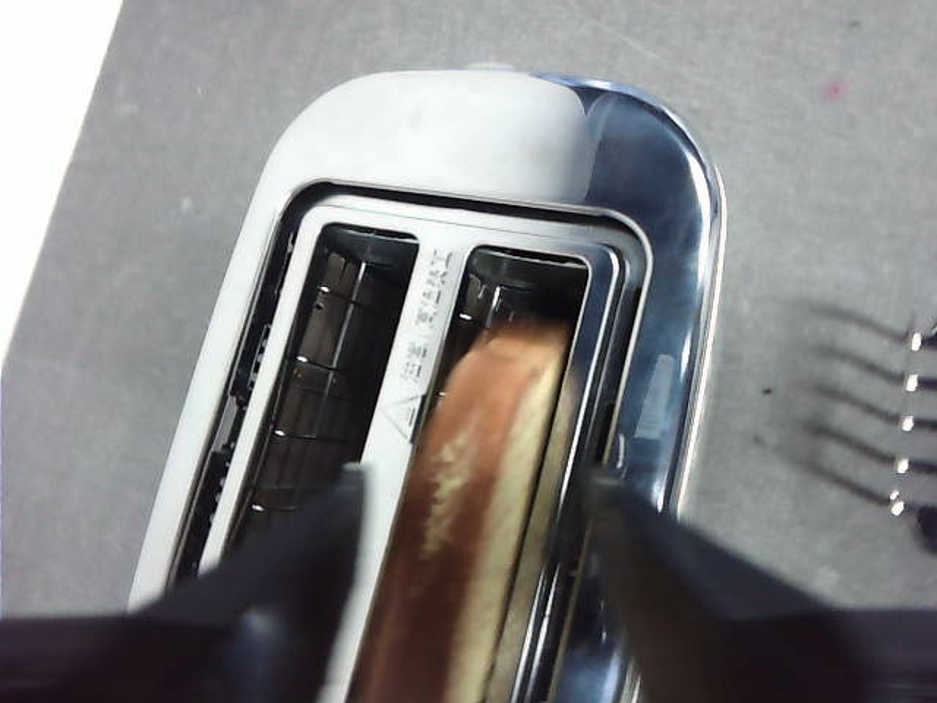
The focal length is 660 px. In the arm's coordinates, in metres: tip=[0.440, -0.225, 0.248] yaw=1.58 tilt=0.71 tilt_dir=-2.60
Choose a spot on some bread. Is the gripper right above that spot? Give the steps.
Bread: pixel (444, 586)
Where the gripper would land: (548, 492)
Gap right in the image ~ -0.030 m
Gap up in the image ~ -0.025 m
Image right, in the arm's axes = (cos(yaw), sin(yaw)) = (cos(1.58), sin(1.58)) = (-0.009, 1.000)
Image up, in the arm's axes = (-sin(yaw), cos(yaw)) = (-1.000, -0.009)
Move = gap right * image right + gap up * image up = -0.030 * (-0.009, 1.000) + (-0.025) * (-1.000, -0.009) = (0.025, -0.030) m
Goal = tip + move = (0.440, -0.225) + (0.025, -0.030) = (0.465, -0.255) m
Distance to move = sqrt(0.025**2 + (-0.030)**2) = 0.039 m
Lined up (within 0.02 m)? 0.039 >= 0.02, so no
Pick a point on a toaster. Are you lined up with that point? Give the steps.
Toaster: pixel (434, 208)
Where the gripper would land: (548, 492)
Gap right in the image ~ -0.035 m
Gap up in the image ~ 0.087 m
Image right, in the arm's axes = (cos(yaw), sin(yaw)) = (cos(1.58), sin(1.58)) = (-0.009, 1.000)
Image up, in the arm's axes = (-sin(yaw), cos(yaw)) = (-1.000, -0.009)
Move = gap right * image right + gap up * image up = -0.035 * (-0.009, 1.000) + 0.087 * (-1.000, -0.009) = (-0.087, -0.036) m
Goal = tip + move = (0.440, -0.225) + (-0.087, -0.036) = (0.353, -0.261) m
Distance to move = sqrt((-0.087)**2 + (-0.036)**2) = 0.094 m
Lined up (within 0.02 m)? 0.094 >= 0.02, so no
